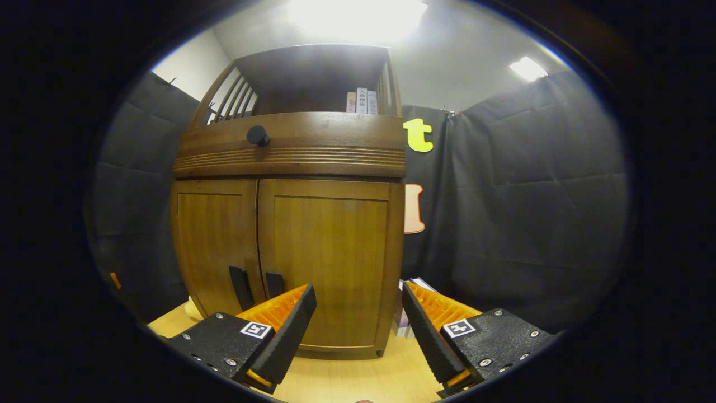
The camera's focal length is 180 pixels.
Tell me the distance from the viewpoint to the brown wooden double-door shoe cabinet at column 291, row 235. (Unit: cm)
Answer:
34.2 centimeters.
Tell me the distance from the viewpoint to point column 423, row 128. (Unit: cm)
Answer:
106.1 centimeters.
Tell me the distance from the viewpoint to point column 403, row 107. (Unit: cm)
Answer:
107.2 centimeters.
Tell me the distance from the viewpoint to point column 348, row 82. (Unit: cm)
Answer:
59.7 centimeters.
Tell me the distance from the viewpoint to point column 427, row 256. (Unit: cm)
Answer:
101.2 centimeters.
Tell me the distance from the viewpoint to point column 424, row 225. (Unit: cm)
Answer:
101.1 centimeters.
